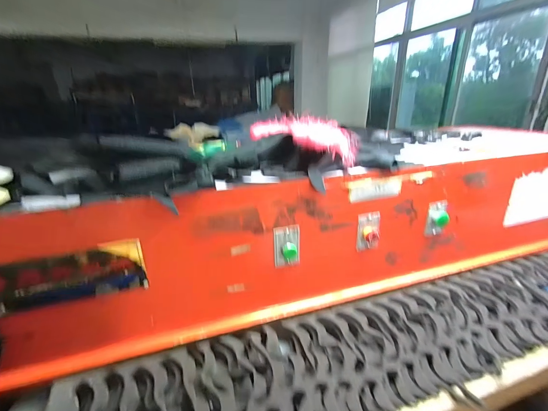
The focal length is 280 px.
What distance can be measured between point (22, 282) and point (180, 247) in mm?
262

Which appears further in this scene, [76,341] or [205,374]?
[76,341]

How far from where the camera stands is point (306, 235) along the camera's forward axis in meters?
0.63

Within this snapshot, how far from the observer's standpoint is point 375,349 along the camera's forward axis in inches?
25.02

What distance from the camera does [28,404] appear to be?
0.57 metres

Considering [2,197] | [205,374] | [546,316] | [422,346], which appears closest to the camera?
[2,197]

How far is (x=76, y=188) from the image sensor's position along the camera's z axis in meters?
0.54

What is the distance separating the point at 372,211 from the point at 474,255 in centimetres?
41.7

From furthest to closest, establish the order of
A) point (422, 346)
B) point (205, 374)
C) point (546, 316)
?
point (546, 316)
point (422, 346)
point (205, 374)

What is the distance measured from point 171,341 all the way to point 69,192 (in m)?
0.37

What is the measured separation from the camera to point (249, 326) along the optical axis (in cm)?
65.3

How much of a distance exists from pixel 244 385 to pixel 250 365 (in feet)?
0.18

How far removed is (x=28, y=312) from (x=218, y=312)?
414mm

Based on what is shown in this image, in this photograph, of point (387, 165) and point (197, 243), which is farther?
point (387, 165)

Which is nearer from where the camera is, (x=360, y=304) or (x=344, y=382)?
(x=344, y=382)

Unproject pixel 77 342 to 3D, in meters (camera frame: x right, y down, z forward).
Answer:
(-0.479, 0.333, 0.674)

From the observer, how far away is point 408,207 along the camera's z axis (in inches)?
27.73

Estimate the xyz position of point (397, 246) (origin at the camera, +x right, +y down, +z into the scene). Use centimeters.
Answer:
(33.1, 10.9, 74.2)

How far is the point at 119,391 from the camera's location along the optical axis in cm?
53.7

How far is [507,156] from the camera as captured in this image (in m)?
0.71

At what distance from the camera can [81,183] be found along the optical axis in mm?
550

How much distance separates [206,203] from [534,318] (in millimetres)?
851

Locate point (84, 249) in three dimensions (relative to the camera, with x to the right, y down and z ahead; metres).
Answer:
(-0.340, 0.079, 0.496)
